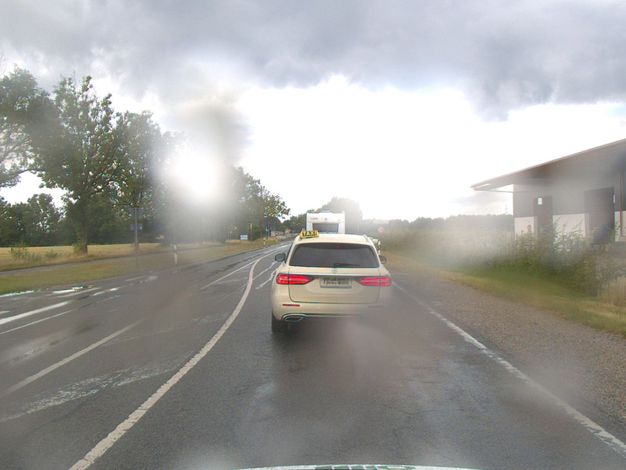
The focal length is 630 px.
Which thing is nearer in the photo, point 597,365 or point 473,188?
point 597,365

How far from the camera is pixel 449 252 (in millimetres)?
38734

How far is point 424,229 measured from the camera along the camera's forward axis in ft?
162

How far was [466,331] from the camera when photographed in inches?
390

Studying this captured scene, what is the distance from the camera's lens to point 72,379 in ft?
22.1

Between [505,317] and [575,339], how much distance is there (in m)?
2.36

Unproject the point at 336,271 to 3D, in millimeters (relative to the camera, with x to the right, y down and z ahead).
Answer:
(323, 476, 8643)

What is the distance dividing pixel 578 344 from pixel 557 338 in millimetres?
526

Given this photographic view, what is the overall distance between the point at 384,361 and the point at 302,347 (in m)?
1.10

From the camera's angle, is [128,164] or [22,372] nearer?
[22,372]

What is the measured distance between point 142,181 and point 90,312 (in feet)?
157

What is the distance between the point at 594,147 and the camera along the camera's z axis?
43.7 meters

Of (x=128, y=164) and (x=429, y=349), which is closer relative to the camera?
(x=429, y=349)

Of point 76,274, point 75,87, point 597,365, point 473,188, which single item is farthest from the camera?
point 473,188

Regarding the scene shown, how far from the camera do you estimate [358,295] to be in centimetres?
864

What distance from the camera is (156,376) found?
22.3 feet

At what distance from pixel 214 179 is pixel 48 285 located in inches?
2115

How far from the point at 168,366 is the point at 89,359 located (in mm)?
1213

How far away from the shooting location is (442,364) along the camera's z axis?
756 centimetres

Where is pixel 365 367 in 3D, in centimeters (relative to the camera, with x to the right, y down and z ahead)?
(71, 170, 848)

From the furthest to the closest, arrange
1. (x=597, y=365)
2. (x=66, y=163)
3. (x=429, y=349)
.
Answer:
(x=66, y=163)
(x=429, y=349)
(x=597, y=365)

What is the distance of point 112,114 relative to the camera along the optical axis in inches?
1794

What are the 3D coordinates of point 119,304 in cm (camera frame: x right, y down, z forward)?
(-429, 147, 1415)
